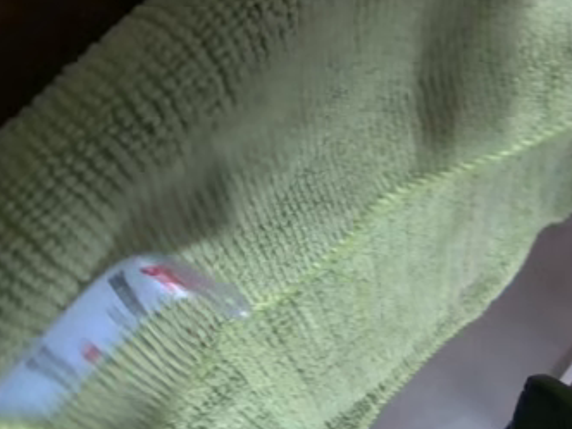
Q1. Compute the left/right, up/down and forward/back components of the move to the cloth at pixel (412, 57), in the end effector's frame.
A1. Right by 3.2 centimeters, up by 5.1 centimeters, forward by 3.5 centimeters.

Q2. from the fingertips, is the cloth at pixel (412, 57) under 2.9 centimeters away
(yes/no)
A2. No.

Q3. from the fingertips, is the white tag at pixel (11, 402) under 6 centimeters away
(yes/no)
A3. Yes.

